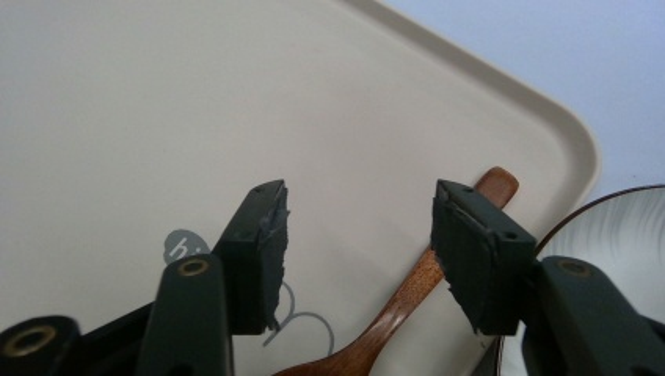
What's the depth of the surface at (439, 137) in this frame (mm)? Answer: 181
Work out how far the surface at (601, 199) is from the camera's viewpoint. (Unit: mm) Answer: 132
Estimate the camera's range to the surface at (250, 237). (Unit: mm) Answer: 72
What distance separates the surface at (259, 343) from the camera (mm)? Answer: 138
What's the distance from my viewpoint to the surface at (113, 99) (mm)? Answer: 197
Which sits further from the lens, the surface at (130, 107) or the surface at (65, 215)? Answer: surface at (130, 107)
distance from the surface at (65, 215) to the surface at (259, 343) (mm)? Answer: 116
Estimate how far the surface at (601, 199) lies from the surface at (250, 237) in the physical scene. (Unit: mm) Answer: 136
